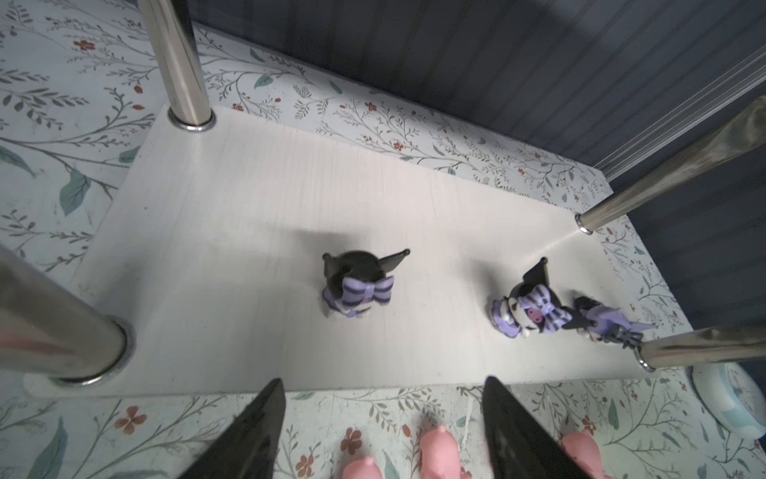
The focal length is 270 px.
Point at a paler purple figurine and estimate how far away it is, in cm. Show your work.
Location: (610, 328)
Opposite edges: (603, 342), (617, 309)
Apparent span = sqrt((617 - 603)**2 + (342 - 309)**2) = 36 px
Physical span ~ 3.1 cm
Depth = focal length * physical span / apparent span = 270 * 3.1 / 36 = 23.2 cm
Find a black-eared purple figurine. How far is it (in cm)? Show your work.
Location: (530, 311)
Opposite edges: (503, 333), (557, 297)
Apparent span = sqrt((557 - 503)**2 + (333 - 297)**2) = 65 px
Physical span ~ 5.2 cm
Depth = focal length * physical span / apparent span = 270 * 5.2 / 65 = 21.6 cm
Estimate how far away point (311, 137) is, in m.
0.246
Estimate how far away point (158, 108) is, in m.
0.271
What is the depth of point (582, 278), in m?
0.313
